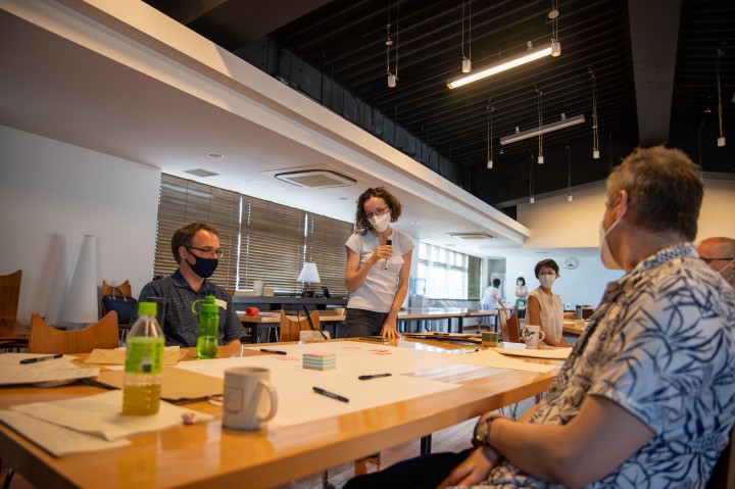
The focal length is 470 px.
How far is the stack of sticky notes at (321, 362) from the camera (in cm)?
127.1
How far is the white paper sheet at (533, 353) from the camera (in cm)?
185.0
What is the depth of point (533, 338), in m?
2.191
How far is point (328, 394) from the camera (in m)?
0.968
